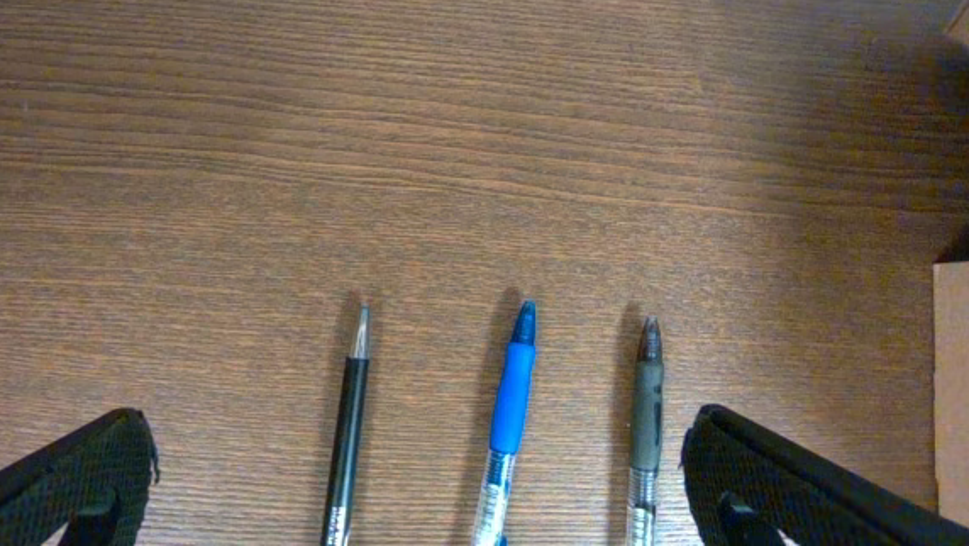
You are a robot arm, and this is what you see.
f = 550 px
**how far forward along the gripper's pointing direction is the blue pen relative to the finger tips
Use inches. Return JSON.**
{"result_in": 3.5}

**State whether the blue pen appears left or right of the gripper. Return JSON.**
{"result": "right"}

